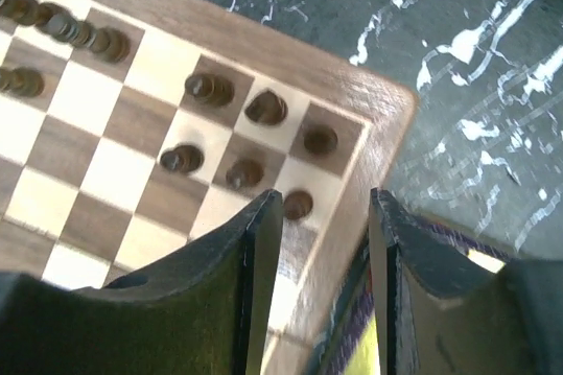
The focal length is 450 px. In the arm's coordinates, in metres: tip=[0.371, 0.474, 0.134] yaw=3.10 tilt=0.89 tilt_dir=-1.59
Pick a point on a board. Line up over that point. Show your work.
Board: pixel (42, 195)
Spot straight below the gripper: (331, 181)
Error right in the picture ~ -0.150 m
Error up in the picture ~ -0.007 m
Picture right, in the arm's axes = (cos(yaw), sin(yaw)) = (cos(3.10), sin(3.10)) = (-0.999, 0.042)
Picture up, in the arm's axes = (-sin(yaw), cos(yaw)) = (-0.042, -0.999)
Move = error right * picture right + error up * picture up = -0.150 * (-0.999, 0.042) + (-0.007) * (-0.042, -0.999) = (0.150, 0.001) m
Goal = tip + move = (0.371, 0.474) + (0.150, 0.001) = (0.521, 0.475) m
Length of the move = sqrt(0.150**2 + 0.001**2) = 0.150 m
Lined up before the move (within 0.02 m)? 0.150 >= 0.02, so no
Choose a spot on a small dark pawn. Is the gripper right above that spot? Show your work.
Small dark pawn: pixel (181, 159)
Spot straight below the gripper: (331, 181)
Error right in the picture ~ -0.069 m
Error up in the picture ~ 0.012 m
Picture right, in the arm's axes = (cos(yaw), sin(yaw)) = (cos(3.10), sin(3.10)) = (-0.999, 0.042)
Picture up, in the arm's axes = (-sin(yaw), cos(yaw)) = (-0.042, -0.999)
Move = error right * picture right + error up * picture up = -0.069 * (-0.999, 0.042) + 0.012 * (-0.042, -0.999) = (0.068, -0.015) m
Goal = tip + move = (0.371, 0.474) + (0.068, -0.015) = (0.439, 0.459) m
Length of the move = sqrt(0.068**2 + (-0.015)**2) = 0.070 m
Lined up (within 0.02 m)? 0.070 >= 0.02, so no
